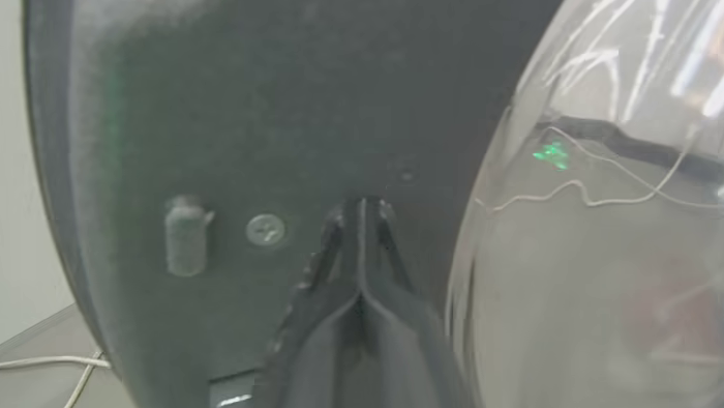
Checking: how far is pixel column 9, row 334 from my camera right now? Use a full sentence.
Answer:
From the viewpoint of this photo, pixel column 9, row 334 is 753 millimetres away.
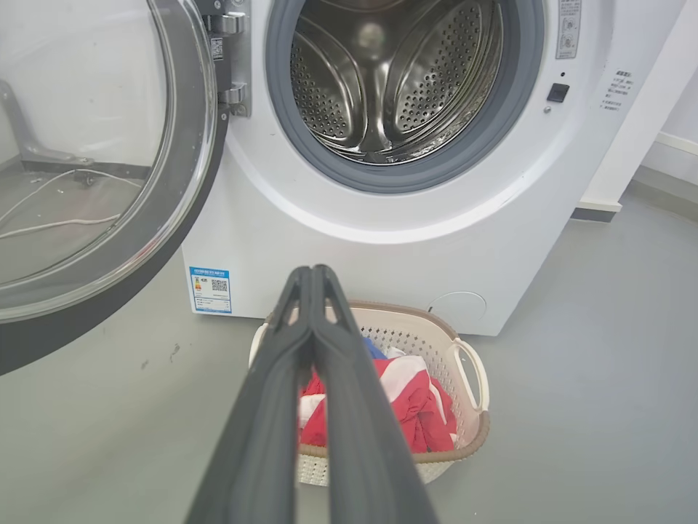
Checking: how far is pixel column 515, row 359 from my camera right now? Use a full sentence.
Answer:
From the viewpoint of this photo, pixel column 515, row 359 is 743 millimetres away.
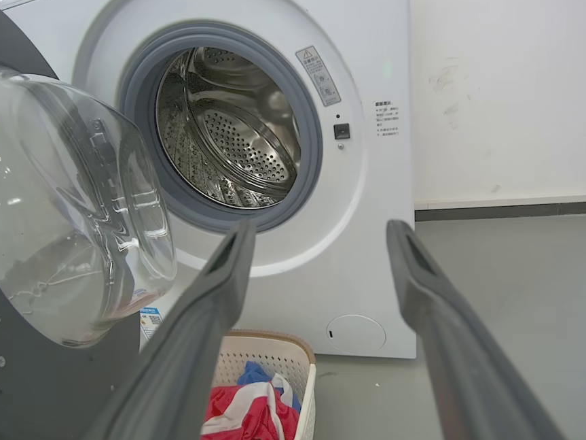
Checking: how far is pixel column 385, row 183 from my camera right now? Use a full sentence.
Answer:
From the viewpoint of this photo, pixel column 385, row 183 is 485 millimetres away.
